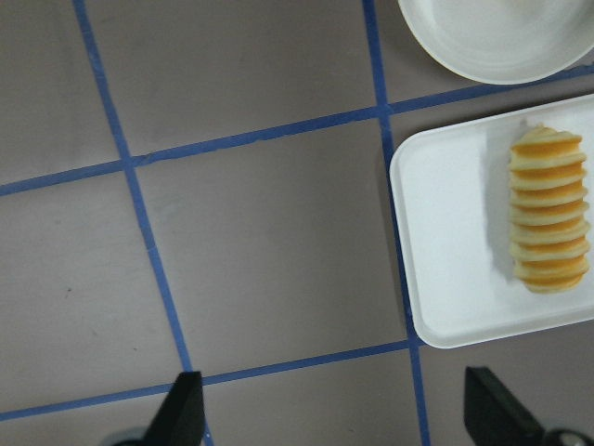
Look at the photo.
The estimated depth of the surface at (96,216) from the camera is 0.411 m.
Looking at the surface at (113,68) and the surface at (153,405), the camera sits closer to the surface at (113,68).
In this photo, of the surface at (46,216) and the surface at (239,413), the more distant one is the surface at (239,413).
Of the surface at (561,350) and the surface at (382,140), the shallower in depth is the surface at (382,140).
